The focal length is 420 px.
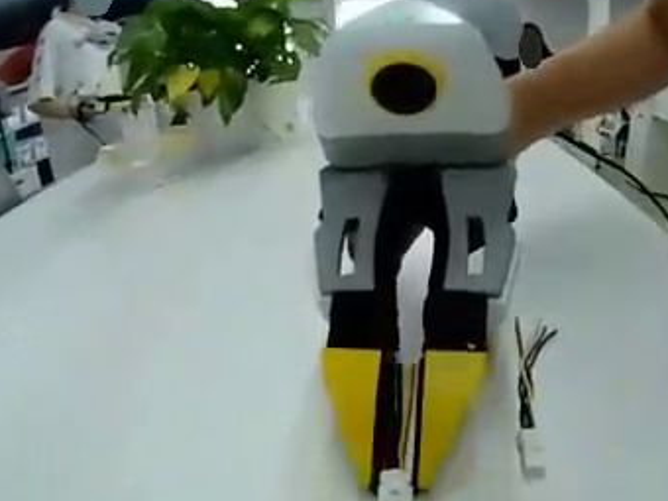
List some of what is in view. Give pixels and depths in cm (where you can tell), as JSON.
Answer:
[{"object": "white table", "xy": [71, 395], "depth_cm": 19.0}, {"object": "potted plant", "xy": [213, 46], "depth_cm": 57.2}, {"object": "spare cable", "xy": [529, 413]}]

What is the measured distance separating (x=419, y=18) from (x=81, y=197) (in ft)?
2.44

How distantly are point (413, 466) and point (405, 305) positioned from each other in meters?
0.12

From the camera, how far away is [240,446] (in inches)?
5.98

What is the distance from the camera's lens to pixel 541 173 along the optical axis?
0.48 meters

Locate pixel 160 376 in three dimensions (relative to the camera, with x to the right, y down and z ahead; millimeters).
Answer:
(-94, 61, 198)

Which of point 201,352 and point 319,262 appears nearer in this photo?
point 319,262

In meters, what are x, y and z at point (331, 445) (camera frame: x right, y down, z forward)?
(-0.003, 0.075, 0.148)

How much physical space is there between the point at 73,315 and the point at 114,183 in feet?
1.71

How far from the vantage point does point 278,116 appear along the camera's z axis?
0.67 m

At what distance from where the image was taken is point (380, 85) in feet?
0.47

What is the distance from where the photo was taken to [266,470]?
0.14m

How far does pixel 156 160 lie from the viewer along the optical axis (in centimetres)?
63.3

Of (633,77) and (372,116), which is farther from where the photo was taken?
(633,77)

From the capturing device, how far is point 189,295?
27.1 cm

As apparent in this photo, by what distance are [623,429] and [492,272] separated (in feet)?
0.30

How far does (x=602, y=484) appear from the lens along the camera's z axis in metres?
0.11

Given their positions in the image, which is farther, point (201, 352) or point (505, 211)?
point (201, 352)
